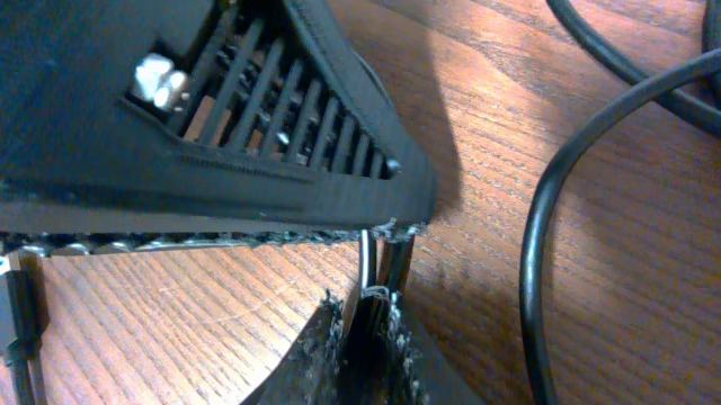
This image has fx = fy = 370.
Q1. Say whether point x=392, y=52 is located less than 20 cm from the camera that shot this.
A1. yes

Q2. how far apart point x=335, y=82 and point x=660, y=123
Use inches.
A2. 3 in

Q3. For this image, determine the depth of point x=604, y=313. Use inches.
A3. 3 in

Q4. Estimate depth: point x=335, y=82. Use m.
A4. 0.07 m

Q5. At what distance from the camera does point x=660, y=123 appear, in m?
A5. 0.09 m

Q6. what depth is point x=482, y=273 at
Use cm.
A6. 9 cm

